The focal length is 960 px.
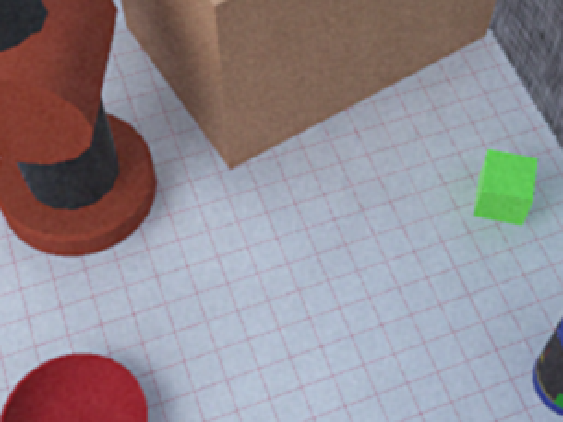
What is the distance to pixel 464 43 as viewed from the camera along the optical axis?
93.8 cm

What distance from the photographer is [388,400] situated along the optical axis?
2.507ft

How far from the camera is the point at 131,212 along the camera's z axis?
0.81 meters

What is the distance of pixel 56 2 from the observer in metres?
0.67

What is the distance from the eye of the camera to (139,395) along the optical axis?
29.16 inches

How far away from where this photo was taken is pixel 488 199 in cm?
81.9

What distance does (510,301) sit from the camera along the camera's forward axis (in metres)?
0.81

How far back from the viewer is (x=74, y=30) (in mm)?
673

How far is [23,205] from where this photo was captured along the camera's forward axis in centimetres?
81.5
